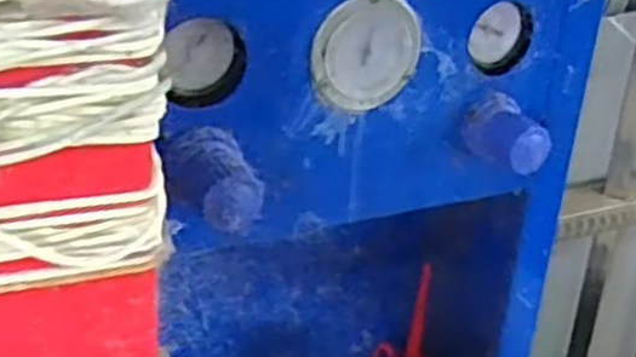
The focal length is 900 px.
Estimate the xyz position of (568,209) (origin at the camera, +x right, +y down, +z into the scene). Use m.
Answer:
(0.223, 0.028, 0.784)

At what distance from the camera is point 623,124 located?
29.44 inches

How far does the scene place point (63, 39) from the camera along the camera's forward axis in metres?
0.162

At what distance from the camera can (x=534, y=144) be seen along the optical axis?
1.483 ft

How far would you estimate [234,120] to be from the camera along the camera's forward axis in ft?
1.345

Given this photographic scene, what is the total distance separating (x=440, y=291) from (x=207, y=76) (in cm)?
33.2

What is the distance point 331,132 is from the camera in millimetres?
440

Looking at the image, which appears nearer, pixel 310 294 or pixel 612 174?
pixel 310 294

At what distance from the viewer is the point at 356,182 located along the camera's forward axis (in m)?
0.461

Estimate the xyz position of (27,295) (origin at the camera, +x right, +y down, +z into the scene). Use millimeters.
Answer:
(-57, 23, 182)

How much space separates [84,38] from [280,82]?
0.826 ft

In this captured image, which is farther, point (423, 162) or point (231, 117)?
point (423, 162)

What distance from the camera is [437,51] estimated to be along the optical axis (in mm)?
446

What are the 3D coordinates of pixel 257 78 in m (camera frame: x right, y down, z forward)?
(-0.027, -0.045, 0.407)

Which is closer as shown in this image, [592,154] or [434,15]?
[434,15]

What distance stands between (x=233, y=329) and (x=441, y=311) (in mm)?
163

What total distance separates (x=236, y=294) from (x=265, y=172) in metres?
0.186

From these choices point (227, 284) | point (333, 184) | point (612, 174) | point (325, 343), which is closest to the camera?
point (333, 184)

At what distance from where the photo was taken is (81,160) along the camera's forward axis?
0.177 meters

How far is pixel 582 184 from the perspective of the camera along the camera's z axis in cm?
77.5

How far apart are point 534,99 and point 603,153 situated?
0.966 ft

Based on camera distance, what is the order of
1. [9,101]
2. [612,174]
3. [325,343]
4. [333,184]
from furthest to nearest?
[612,174] → [325,343] → [333,184] → [9,101]

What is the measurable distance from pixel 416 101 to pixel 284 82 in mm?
76
